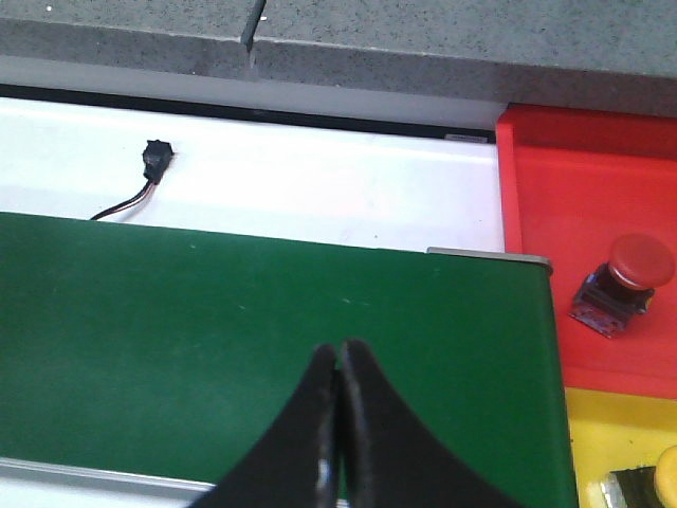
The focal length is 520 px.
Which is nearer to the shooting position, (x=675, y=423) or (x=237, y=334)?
(x=237, y=334)

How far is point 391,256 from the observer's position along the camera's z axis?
33.2cm

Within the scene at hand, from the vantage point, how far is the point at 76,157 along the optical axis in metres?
0.469

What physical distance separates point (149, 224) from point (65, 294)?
12.2 centimetres

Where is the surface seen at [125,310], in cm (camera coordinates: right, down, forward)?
(-12.4, 4.1, 31.0)

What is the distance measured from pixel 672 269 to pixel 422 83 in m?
0.226

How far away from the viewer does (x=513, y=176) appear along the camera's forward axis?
0.421 metres

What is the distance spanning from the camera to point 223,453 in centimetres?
26.7

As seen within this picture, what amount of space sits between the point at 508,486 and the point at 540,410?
0.045 m

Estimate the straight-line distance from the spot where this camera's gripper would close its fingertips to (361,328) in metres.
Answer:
0.191

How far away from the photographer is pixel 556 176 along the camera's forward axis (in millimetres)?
462

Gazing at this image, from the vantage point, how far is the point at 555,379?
0.292 metres

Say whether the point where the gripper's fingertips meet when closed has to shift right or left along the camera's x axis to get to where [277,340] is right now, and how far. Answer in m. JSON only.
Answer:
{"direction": "left", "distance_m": 0.036}

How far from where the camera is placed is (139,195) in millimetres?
438

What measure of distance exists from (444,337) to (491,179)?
206 mm

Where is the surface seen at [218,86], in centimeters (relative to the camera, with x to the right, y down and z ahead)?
(-10.7, -14.3, 47.9)

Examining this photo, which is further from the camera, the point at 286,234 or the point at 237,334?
the point at 286,234

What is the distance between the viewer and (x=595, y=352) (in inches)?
14.54

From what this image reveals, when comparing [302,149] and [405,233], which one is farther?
[302,149]

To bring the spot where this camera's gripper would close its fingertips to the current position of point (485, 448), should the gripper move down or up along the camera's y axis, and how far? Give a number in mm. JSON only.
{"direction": "down", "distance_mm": 74}

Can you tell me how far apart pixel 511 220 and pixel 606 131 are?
0.460 ft

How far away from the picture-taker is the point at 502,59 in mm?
405

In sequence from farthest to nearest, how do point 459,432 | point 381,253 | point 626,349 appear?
point 626,349 → point 381,253 → point 459,432

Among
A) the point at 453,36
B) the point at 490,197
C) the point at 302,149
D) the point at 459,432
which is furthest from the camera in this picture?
the point at 302,149

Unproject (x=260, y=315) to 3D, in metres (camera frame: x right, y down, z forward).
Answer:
(-0.044, 0.044, 0.309)

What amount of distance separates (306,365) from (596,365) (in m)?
0.210

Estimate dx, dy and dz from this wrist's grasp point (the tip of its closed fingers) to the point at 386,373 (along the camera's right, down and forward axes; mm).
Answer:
(26, 41, 175)
